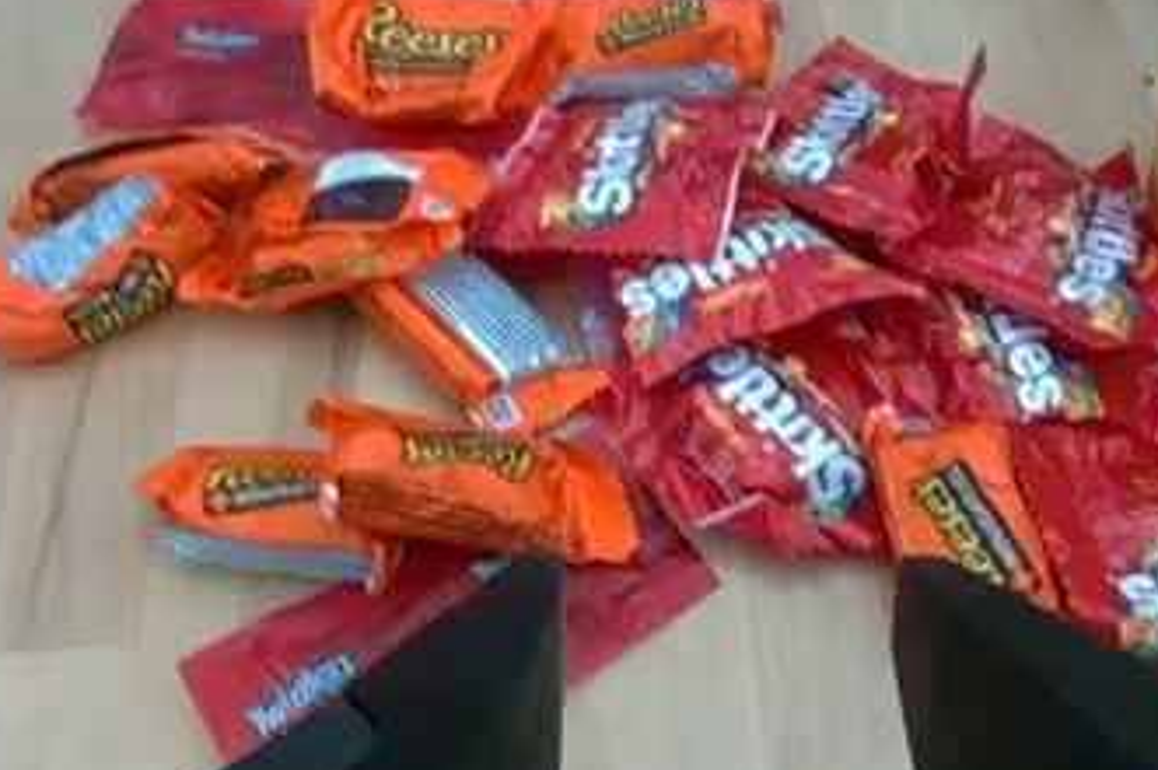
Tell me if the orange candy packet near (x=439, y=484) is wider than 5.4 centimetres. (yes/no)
No.
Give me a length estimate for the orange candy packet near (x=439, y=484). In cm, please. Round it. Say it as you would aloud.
Seven centimetres.
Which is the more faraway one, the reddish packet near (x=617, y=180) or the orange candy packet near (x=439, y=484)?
The reddish packet.
